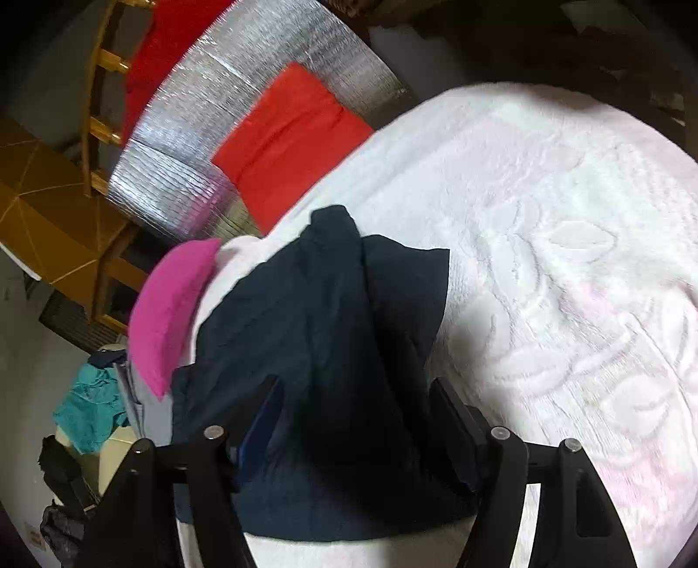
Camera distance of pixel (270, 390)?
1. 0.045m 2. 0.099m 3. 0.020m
2.
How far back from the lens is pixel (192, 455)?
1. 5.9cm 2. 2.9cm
1.
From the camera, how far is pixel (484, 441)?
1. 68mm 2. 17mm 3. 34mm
1.
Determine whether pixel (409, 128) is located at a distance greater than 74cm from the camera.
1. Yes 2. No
2.
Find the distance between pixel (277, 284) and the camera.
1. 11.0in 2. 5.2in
1.
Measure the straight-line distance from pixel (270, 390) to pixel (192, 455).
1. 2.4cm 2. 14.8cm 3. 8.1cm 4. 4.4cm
4.
